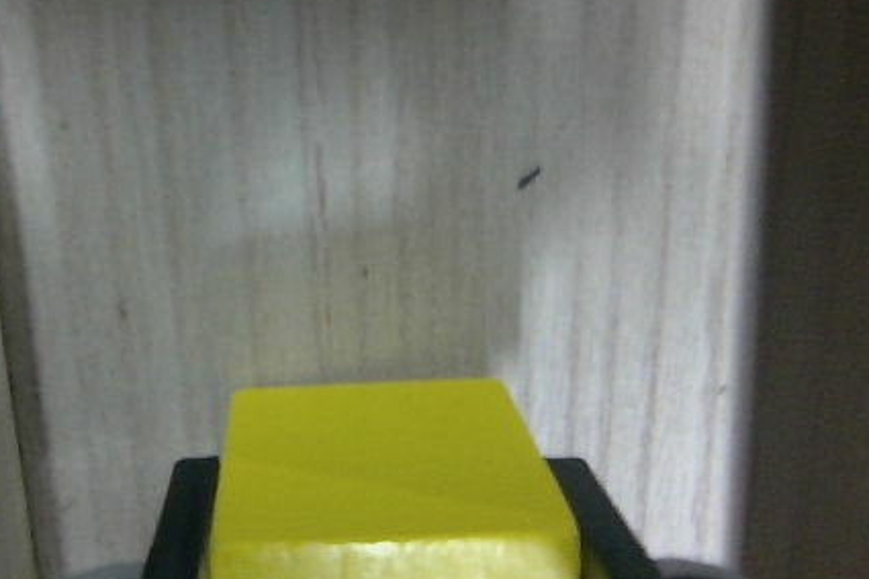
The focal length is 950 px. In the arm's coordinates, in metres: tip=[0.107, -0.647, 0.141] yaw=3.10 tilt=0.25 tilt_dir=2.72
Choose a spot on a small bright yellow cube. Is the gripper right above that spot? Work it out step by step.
Small bright yellow cube: at (393, 522)
Spot straight below the gripper: (351, 458)
Offset right in the image: about -0.007 m (measured in the arm's xy plane; from this camera angle, the point appears right of the landing spot)
Offset up in the image: about 0.017 m (measured in the arm's xy plane; from this camera angle, the point appears below the landing spot)
Image right, in the arm's axes = (cos(yaw), sin(yaw)) = (cos(3.10), sin(3.10)) = (-0.999, 0.042)
Image up, in the arm's axes = (-sin(yaw), cos(yaw)) = (-0.042, -0.999)
Move = offset right * image right + offset up * image up = -0.007 * (-0.999, 0.042) + 0.017 * (-0.042, -0.999) = (0.006, -0.017) m
New position = tip + move = (0.107, -0.647) + (0.006, -0.017) = (0.113, -0.664) m
Length of the move = sqrt(0.006^2 + (-0.017)^2) = 0.018 m
Lined up (within 0.02 m)? 0.018 < 0.02, so yes
